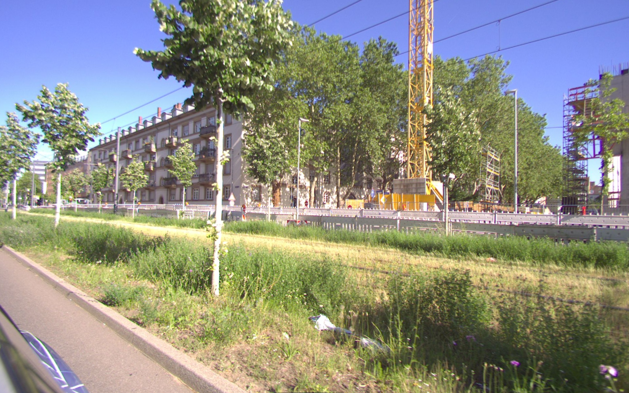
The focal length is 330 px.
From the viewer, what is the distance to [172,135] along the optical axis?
173ft

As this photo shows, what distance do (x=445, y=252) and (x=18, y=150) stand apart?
73.0ft

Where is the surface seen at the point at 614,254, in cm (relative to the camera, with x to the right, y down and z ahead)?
(740, 141, 794)

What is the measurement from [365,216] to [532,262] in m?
9.81

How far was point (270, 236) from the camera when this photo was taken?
52.0 feet

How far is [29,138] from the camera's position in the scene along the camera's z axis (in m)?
18.7

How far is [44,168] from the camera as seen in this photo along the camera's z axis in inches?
461

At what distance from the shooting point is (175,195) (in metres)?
50.7

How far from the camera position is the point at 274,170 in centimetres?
1875

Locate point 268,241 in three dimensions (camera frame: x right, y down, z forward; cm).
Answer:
(-175, 190, 1381)

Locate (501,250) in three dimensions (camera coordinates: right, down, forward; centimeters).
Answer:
(562, 157, 958)

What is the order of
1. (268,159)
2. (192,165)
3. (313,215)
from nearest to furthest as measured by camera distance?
(268,159)
(313,215)
(192,165)

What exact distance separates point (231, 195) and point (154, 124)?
26935 mm

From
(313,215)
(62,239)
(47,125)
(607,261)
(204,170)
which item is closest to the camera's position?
(607,261)

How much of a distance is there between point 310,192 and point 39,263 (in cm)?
3348

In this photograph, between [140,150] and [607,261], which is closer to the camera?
[607,261]

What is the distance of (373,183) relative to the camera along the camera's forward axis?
62.3 metres

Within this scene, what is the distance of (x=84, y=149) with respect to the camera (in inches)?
485

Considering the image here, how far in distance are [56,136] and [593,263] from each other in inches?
678

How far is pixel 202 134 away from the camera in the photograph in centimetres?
4445

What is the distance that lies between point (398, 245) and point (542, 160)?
69357 mm

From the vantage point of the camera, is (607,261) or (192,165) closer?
(607,261)

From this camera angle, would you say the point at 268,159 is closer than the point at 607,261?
No
